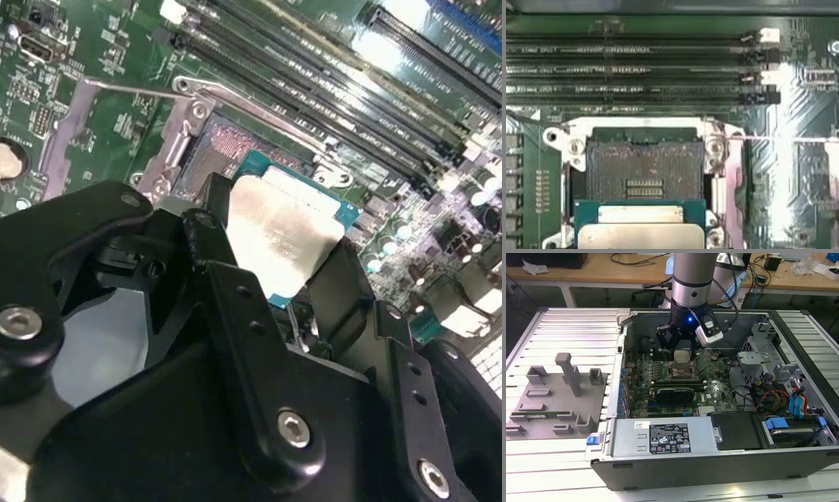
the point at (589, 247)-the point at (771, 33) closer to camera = The point at (589, 247).
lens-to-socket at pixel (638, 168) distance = 9 inches.
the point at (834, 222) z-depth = 10 inches.
